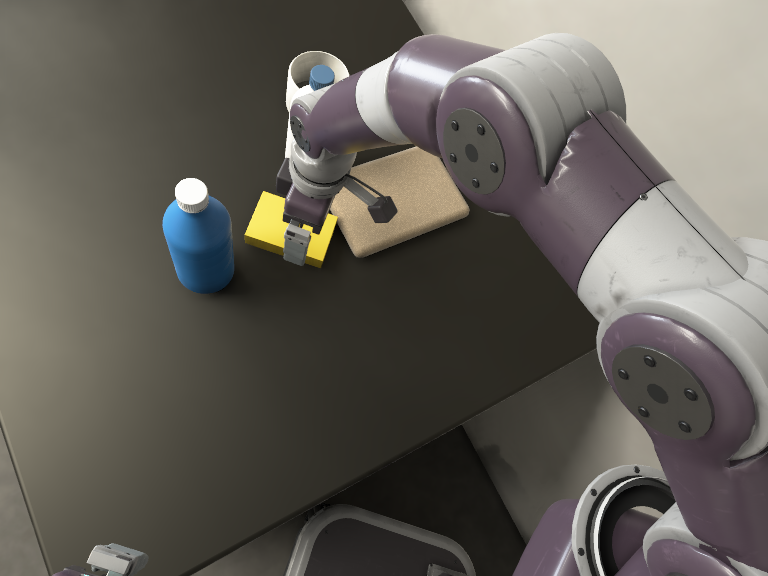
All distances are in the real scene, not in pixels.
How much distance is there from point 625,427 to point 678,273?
883 millimetres

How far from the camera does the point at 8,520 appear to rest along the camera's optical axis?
1.379 metres

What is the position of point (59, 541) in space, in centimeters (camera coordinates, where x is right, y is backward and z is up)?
(-38.0, -64.0, -29.6)

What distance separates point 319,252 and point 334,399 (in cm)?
21.7

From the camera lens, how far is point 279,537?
1501mm

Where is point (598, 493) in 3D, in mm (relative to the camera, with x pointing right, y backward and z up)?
(173, -442, -166)

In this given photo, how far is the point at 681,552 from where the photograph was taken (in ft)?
1.056

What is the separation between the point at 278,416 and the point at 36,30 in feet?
2.396

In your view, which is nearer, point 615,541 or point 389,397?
point 615,541

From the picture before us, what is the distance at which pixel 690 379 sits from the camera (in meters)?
0.253

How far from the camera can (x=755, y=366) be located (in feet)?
0.777

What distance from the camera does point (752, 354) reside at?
238 millimetres

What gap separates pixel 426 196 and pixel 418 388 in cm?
31.3

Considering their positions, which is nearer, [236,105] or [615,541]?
[615,541]

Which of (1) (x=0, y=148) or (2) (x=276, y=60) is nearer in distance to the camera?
(1) (x=0, y=148)

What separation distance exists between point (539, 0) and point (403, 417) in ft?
2.192

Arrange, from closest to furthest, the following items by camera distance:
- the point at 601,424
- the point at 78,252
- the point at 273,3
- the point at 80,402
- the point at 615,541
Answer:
the point at 615,541 → the point at 80,402 → the point at 78,252 → the point at 273,3 → the point at 601,424

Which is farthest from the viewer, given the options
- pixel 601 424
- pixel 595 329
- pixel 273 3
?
pixel 601 424

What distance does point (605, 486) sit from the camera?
446 millimetres

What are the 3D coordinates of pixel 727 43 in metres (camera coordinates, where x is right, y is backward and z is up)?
(0.397, -0.632, 0.283)

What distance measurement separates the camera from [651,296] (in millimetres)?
269

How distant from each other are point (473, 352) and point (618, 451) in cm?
46.8

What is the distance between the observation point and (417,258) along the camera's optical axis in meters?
0.882
